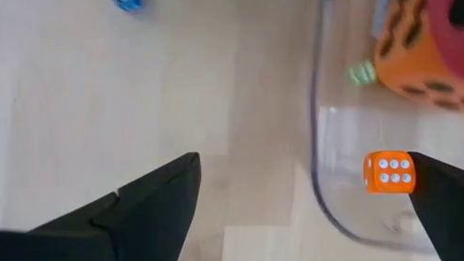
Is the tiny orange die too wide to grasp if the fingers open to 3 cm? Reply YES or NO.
NO
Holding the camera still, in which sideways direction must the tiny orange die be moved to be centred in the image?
left
